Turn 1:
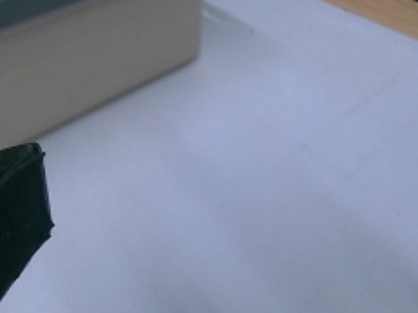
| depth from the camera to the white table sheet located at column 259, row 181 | 21.4 cm. |
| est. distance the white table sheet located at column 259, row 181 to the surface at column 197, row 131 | 5.2 cm. |
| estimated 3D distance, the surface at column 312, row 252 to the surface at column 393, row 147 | 8.8 cm. |
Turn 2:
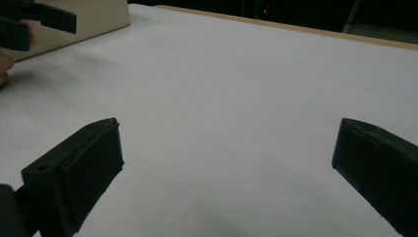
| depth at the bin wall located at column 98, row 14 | 39.5 cm. |
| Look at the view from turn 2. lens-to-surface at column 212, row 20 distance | 46.2 cm. |
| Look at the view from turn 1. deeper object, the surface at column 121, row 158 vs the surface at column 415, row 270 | The surface at column 121, row 158. |
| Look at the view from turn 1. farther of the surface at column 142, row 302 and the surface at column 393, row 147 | The surface at column 393, row 147. |
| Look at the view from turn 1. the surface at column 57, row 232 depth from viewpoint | 19.3 cm. |
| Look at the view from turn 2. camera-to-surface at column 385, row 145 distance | 6.8 cm. |
